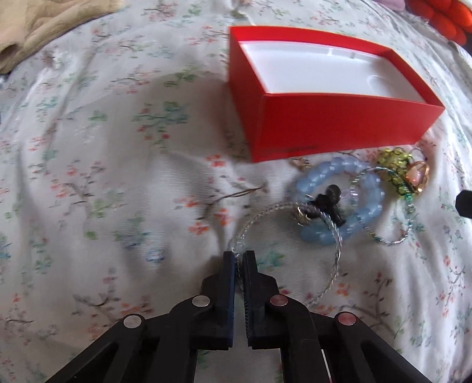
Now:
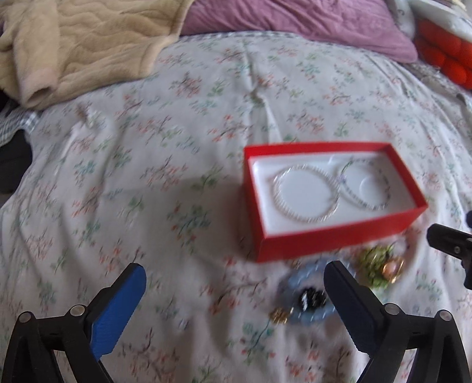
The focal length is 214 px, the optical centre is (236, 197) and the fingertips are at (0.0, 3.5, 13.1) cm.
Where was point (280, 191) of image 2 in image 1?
[276, 70]
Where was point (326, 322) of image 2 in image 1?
[354, 240]
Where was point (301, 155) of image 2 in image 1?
[296, 43]
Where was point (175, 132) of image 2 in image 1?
[146, 45]
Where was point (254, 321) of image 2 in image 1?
[256, 244]
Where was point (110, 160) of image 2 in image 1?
[74, 87]
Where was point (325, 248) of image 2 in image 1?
[336, 148]
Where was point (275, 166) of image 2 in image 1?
[268, 51]
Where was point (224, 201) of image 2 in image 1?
[205, 96]
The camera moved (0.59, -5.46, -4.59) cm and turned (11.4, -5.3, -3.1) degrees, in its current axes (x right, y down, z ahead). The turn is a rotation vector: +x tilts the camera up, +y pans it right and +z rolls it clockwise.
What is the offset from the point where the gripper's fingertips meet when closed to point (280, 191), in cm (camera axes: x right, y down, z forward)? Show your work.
Match in image 1: (276, 70)
Lens distortion: too large to triangulate
Depth ≈ 18.7 cm
Right of the camera = (x − centre x) × depth / focal length = (280 − 236) × 18.7 / 214 = 3.8 cm
Down from the camera = (y − centre y) × depth / focal length = (191 − 197) × 18.7 / 214 = -0.5 cm
Offset = (right, down, depth) − fingertips = (3.8, -0.5, 18.7) − (0.0, 3.5, 13.1) = (3.8, -4.0, 5.6) cm
Would the fingertips close on that exact spot? no
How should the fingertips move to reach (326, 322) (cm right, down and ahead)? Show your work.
Match in image 1: (354, 240)
Lens distortion: too large to triangulate
Depth ≈ 15.4 cm
Right of the camera ≈ 8.0 cm
Down from the camera ≈ 11.1 cm
Offset = (right, down, depth) − fingertips = (8.0, 11.1, 15.4) − (0.0, 3.5, 13.1) = (8.0, 7.6, 2.3) cm
Would the fingertips close on that exact spot? no
